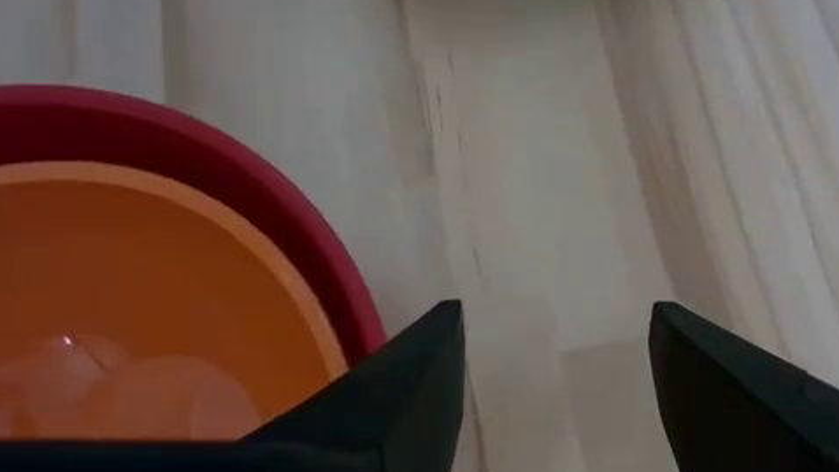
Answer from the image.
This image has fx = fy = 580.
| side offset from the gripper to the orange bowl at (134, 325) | 0.158 m to the left |
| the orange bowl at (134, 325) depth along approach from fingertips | 0.103 m |
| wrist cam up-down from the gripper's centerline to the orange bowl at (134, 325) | 0.062 m down |
